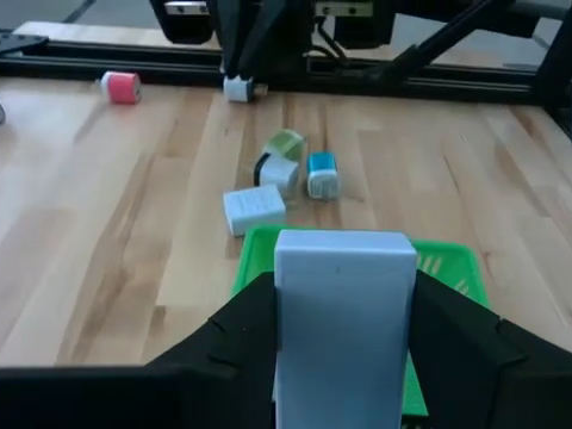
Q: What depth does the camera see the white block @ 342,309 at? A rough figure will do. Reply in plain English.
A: The white block @ 342,309 is at a depth of 9 cm.
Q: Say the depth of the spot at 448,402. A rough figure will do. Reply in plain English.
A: The distance between the lens and the spot at 448,402 is 7 cm.
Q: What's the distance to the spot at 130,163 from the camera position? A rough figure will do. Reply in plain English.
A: The spot at 130,163 appears at a camera distance of 39 cm.
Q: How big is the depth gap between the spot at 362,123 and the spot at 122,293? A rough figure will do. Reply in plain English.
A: Relative to the spot at 122,293, the spot at 362,123 is further back by 18 cm.
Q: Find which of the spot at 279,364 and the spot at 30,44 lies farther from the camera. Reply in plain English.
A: Between the spot at 279,364 and the spot at 30,44, the one lying at greater depth is the spot at 30,44.
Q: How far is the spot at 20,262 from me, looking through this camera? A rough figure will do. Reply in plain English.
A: The distance between the lens and the spot at 20,262 is 31 cm.
